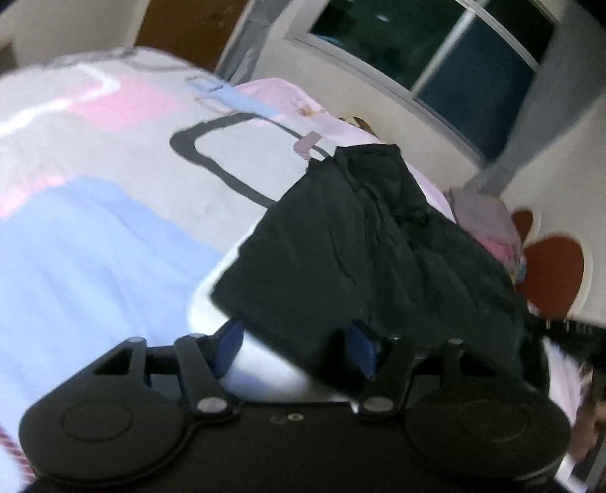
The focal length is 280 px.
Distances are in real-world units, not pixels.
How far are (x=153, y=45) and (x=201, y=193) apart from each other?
7.035 feet

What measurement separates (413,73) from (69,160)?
1.919 metres

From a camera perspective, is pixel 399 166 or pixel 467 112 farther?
pixel 467 112

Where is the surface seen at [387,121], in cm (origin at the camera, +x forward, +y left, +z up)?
(162.7, -58.5, 90.5)

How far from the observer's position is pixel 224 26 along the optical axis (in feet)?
4.364

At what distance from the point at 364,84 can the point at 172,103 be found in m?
1.580

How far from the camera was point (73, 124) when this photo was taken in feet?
0.674

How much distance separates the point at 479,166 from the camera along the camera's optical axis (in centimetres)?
164.3

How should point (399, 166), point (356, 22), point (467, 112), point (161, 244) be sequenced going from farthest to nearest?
point (467, 112), point (356, 22), point (399, 166), point (161, 244)

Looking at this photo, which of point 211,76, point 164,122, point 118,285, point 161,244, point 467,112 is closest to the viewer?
point 118,285

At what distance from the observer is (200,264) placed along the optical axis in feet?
0.663

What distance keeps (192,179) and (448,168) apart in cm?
193.1

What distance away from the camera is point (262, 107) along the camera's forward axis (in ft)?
1.748

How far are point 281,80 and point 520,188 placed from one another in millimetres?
1829

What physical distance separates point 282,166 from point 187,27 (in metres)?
1.883

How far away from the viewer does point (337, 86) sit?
1.557m

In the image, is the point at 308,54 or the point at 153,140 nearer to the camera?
the point at 153,140

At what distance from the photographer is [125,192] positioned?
0.199 m

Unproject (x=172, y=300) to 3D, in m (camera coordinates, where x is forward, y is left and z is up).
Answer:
(0.170, 0.080, -0.026)

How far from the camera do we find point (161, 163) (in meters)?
0.250

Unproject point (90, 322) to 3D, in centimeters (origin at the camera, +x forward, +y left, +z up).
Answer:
(12.9, 11.9, -3.6)

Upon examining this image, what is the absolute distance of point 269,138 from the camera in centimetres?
43.8

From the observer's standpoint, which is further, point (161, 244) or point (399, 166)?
point (399, 166)
